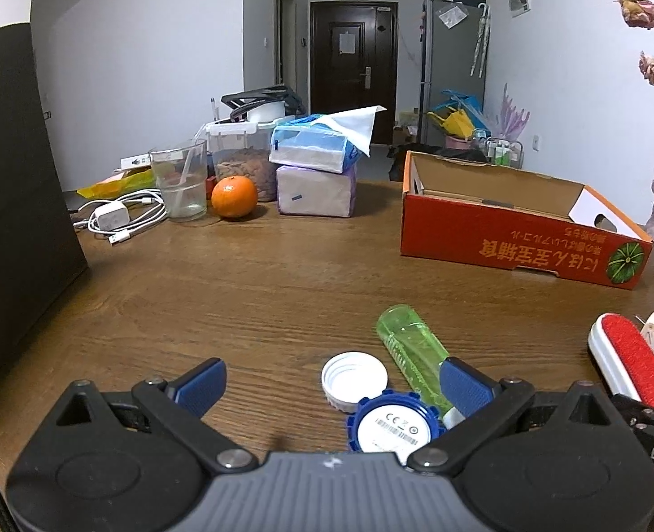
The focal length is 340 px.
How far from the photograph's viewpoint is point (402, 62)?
3.77 m

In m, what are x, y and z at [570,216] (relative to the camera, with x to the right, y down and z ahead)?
(0.417, -0.090, 0.462)

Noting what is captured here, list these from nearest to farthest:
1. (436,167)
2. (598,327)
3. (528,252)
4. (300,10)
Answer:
(598,327), (528,252), (436,167), (300,10)

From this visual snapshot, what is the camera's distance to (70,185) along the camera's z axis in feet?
9.55

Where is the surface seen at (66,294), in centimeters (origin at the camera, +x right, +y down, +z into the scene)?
(-29.3, 2.9, 29.3)

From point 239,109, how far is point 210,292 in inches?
11.39

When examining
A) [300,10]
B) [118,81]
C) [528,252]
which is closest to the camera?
[528,252]

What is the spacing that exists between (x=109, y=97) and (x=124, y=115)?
283 millimetres

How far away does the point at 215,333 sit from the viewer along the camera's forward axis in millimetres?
252

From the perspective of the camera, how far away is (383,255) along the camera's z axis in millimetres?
352

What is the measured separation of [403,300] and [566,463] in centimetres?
24.3

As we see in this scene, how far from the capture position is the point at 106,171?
2.77m

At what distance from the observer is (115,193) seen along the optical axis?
0.51 metres

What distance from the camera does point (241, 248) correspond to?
1.214 ft

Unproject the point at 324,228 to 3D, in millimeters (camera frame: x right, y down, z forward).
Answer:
(-3, -45, 409)

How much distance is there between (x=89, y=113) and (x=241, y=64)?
5.629ft

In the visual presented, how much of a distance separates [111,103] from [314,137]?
3158 mm

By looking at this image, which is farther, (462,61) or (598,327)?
(462,61)

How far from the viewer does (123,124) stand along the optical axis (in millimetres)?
2498

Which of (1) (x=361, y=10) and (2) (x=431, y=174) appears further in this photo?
(1) (x=361, y=10)

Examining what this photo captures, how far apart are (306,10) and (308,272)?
15.255 feet

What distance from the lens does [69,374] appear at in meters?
0.20

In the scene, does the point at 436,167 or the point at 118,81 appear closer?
the point at 436,167
